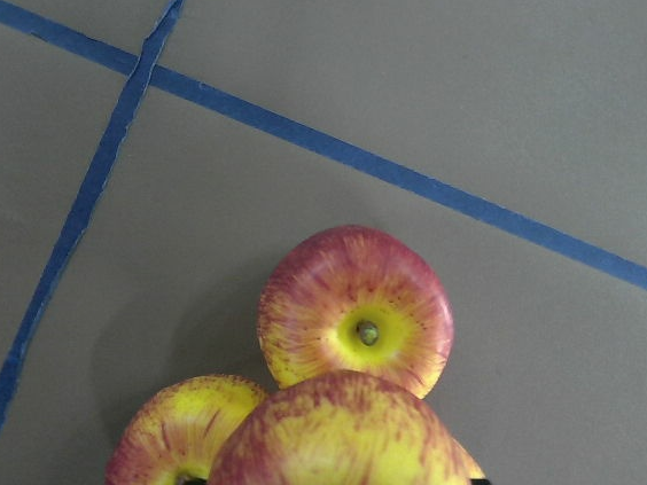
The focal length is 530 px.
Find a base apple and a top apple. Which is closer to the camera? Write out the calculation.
Base apple: at (357, 311), depth ≈ 19.8 cm
Top apple: at (343, 432), depth ≈ 13.2 cm
Depths: 13.2 < 19.8
Answer: top apple
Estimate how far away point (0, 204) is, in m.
0.228
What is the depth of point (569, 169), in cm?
25.3
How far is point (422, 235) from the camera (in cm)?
24.3
